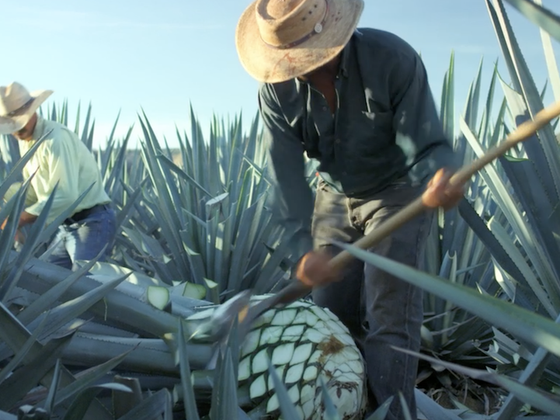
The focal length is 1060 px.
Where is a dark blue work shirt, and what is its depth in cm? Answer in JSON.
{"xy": [355, 130], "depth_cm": 303.6}
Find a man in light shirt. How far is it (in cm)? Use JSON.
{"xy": [53, 175], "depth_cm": 439.7}
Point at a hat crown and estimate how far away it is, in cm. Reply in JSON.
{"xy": [290, 12], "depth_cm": 284.2}
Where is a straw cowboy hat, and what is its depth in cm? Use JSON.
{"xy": [294, 29], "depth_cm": 283.3}
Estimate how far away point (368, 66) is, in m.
2.957
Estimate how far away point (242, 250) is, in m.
3.649
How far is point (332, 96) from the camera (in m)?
3.058
